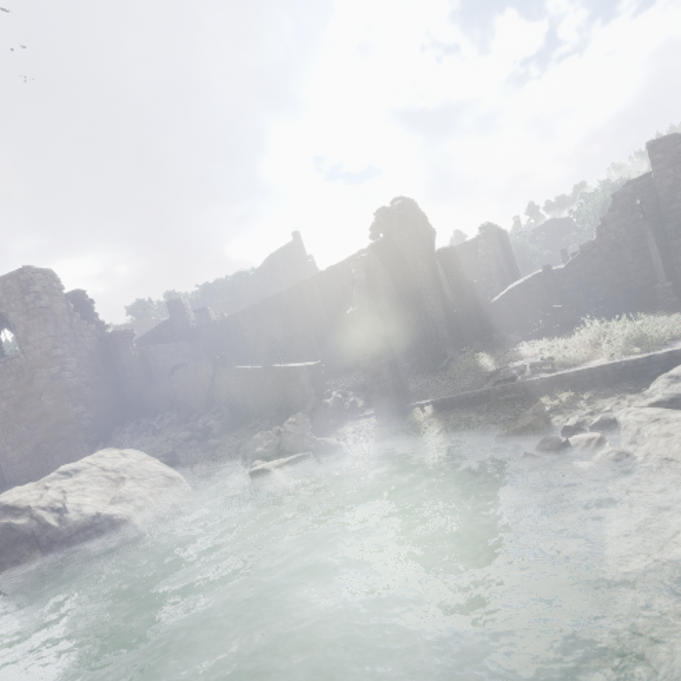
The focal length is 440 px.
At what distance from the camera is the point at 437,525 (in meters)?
8.58

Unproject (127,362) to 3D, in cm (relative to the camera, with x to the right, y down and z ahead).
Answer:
(-1360, 154, 2926)

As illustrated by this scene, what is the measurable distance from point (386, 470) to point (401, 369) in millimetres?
4792

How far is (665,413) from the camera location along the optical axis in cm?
782

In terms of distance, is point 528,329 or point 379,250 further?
point 528,329

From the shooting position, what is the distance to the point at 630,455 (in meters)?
7.19

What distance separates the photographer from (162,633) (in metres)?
8.19

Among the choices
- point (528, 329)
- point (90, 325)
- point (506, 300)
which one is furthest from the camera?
point (90, 325)

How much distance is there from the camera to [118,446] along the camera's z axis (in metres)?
24.3

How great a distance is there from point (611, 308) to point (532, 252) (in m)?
36.6

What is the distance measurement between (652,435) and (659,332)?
19.0ft

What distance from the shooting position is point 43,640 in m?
9.86

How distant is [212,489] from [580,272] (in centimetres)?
1886

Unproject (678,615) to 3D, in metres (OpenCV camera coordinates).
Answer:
(3.82, 3.09, 4.51)

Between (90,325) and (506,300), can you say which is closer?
(506,300)

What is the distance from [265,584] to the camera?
842 centimetres

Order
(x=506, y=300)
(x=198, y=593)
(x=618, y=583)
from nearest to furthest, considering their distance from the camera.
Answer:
(x=618, y=583) → (x=198, y=593) → (x=506, y=300)

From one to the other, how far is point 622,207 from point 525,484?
1711 centimetres

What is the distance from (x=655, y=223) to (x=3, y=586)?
2557cm

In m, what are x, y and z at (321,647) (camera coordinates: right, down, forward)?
(-0.30, 4.91, 6.69)

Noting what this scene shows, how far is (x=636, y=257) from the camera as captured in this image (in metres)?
19.5

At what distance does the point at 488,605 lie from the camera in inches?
242

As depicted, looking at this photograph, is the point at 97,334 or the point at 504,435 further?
the point at 97,334
